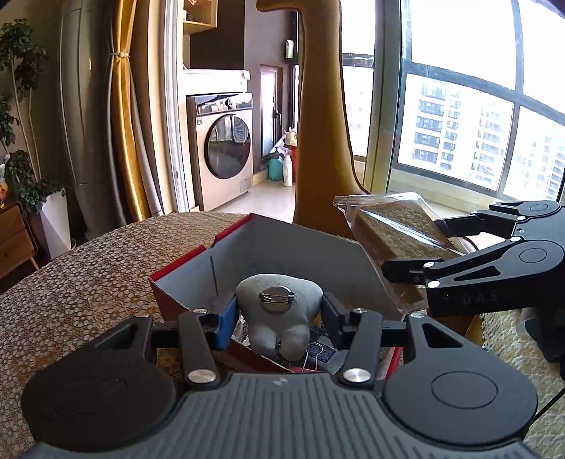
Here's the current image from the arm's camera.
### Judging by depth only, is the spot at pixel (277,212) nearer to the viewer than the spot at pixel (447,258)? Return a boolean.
False

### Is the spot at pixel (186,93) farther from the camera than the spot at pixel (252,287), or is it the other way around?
The spot at pixel (186,93)

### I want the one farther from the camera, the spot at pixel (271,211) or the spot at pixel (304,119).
The spot at pixel (271,211)

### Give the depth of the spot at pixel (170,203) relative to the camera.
5.0 feet

